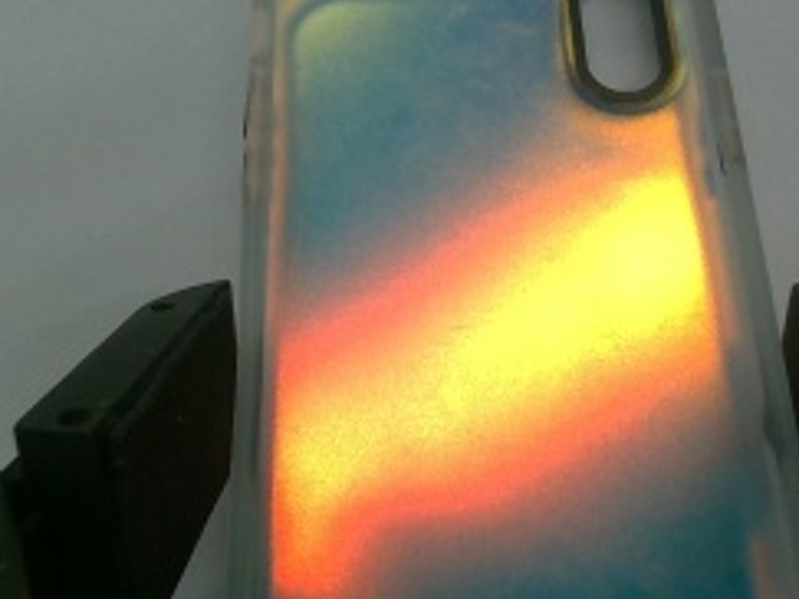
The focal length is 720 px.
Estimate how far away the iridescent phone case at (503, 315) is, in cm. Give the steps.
Physical size ≈ 6.8 cm
Endpoints: (241, 315), (771, 315)
Apparent size = 771 − 241 = 530 px
Depth = focal length × physical size ÷ apparent size = 720 × 6.8 ÷ 530 = 9.2 cm
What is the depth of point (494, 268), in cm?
9.2
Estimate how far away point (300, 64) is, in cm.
10.4
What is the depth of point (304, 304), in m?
0.092
